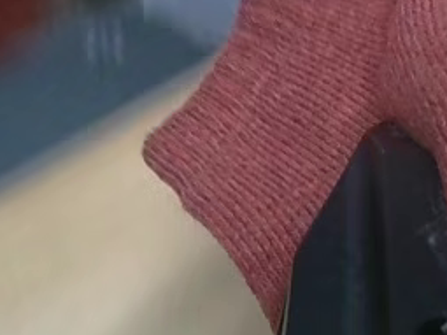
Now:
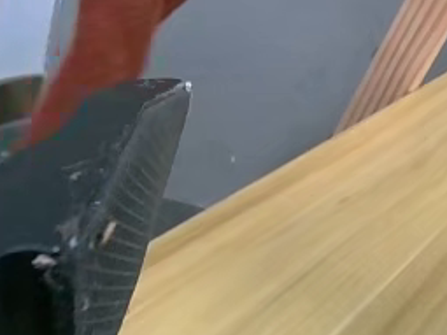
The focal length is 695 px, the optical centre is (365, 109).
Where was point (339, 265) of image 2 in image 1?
out of view
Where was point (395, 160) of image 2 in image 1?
out of view
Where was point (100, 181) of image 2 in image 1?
on the gripper
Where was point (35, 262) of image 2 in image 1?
on the gripper
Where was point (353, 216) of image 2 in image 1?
out of view
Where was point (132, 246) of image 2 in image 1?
on the gripper
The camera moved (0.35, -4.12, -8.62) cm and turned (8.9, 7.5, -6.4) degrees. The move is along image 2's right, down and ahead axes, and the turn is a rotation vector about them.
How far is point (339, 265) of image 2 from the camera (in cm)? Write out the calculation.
Match in image 1: out of view, so can't triangulate
Depth by eye ≈ 42.6 cm
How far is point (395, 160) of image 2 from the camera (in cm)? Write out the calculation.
Match in image 1: out of view, so can't triangulate
Depth by eye ≈ 53.9 cm
